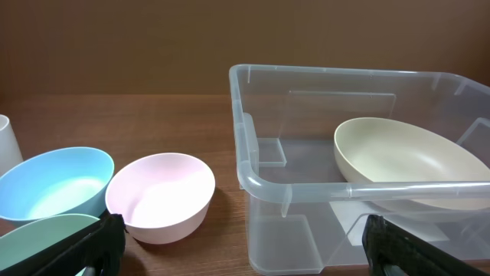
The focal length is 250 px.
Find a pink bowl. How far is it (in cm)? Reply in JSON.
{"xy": [161, 188], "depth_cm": 33.0}
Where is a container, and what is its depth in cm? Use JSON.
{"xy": [293, 102], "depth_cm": 41.0}
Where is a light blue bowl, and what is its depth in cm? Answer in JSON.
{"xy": [55, 184], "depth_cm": 32.7}
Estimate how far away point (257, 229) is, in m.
0.21
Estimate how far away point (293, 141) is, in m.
0.45
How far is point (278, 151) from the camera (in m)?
0.42
